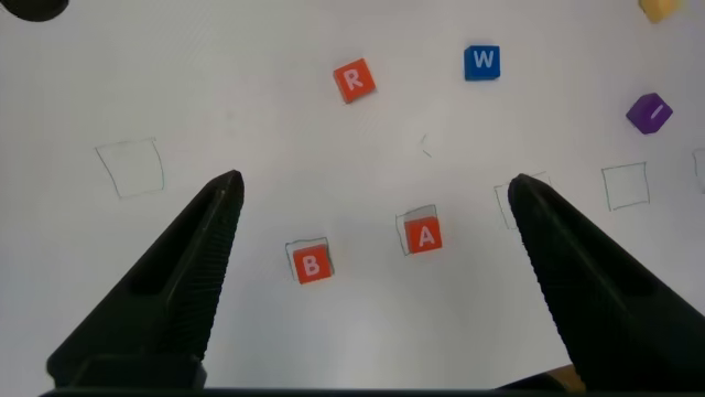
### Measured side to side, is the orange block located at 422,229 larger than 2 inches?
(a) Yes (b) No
(b) No

